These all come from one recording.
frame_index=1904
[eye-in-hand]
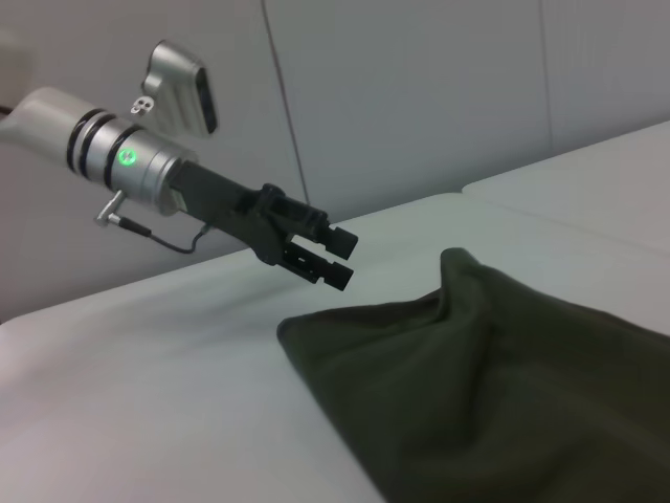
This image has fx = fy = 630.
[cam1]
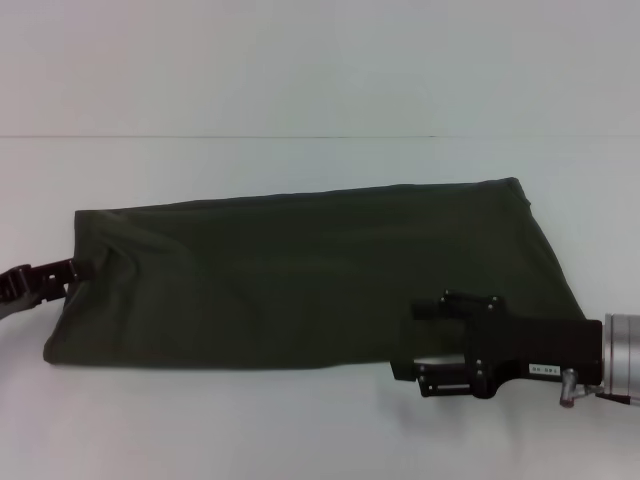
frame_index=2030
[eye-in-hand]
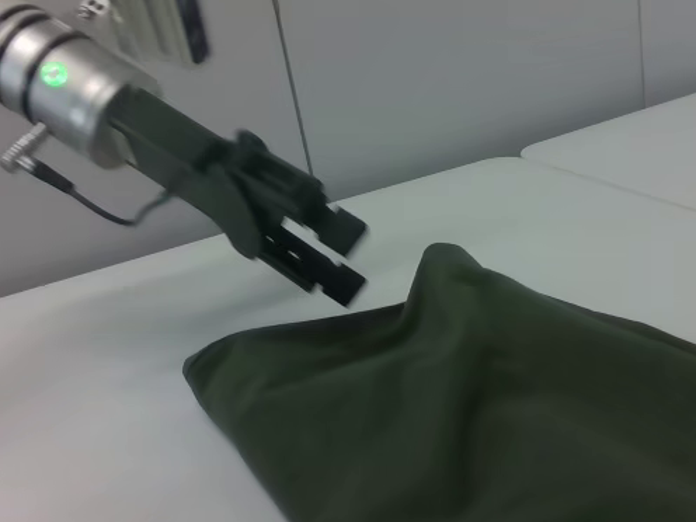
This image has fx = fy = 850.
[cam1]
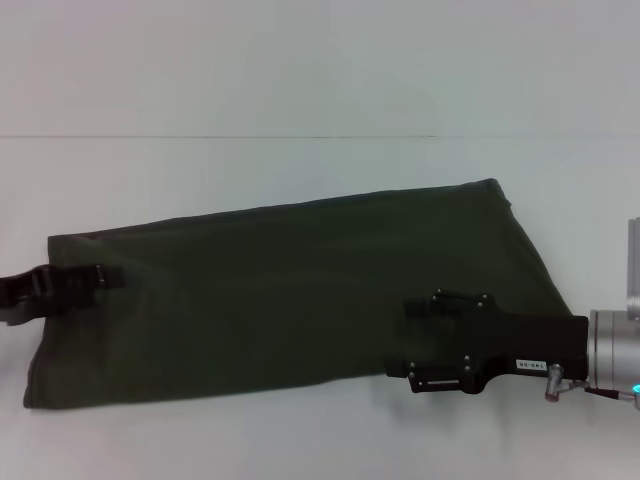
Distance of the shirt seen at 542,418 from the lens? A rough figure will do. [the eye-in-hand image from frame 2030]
The distance from the camera to the shirt seen at 542,418 comes out to 40 cm.

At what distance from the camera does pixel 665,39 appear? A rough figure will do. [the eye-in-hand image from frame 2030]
Relative to the camera, pixel 665,39 sits at a depth of 92 cm.

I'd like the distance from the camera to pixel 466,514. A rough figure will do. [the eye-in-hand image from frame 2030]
Seen from the camera, pixel 466,514 lies at a depth of 35 cm.

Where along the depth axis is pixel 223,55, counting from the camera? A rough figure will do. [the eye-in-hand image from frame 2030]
By my estimate, pixel 223,55 is 77 cm from the camera.

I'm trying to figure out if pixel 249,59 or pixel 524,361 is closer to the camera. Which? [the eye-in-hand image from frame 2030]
Of pixel 249,59 and pixel 524,361, the shallower in depth is pixel 524,361.

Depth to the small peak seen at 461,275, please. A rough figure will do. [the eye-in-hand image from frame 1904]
The depth of the small peak seen at 461,275 is 56 cm.

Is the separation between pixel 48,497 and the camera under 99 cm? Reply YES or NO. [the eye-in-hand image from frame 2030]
YES

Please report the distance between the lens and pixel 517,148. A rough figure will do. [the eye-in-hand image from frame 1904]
Pixel 517,148 has a depth from the camera of 93 cm.

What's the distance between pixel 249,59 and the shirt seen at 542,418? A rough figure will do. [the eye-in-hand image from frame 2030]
Between pixel 249,59 and the shirt seen at 542,418, the distance is 49 cm.

